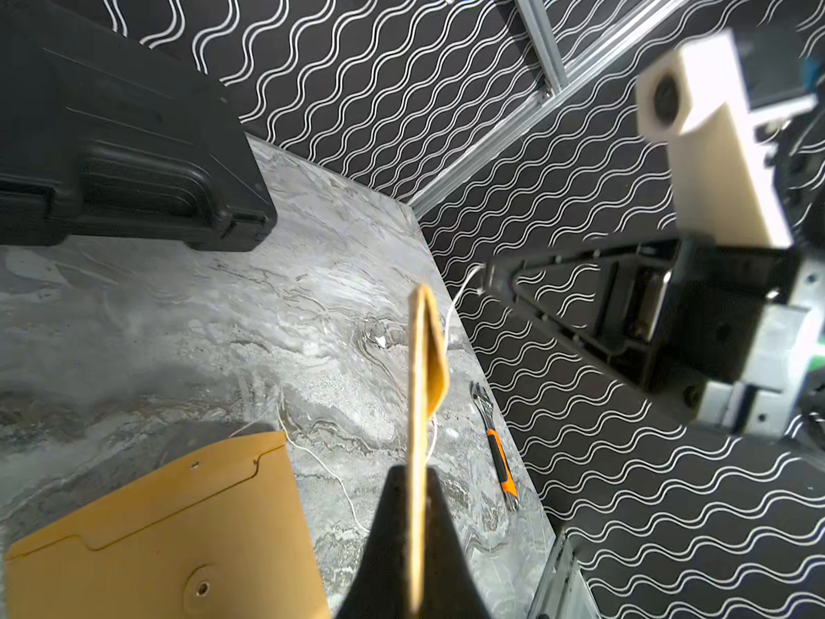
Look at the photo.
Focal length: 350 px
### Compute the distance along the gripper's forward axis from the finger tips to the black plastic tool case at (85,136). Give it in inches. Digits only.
7.7

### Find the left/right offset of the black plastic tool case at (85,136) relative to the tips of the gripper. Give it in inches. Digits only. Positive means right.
-9.0

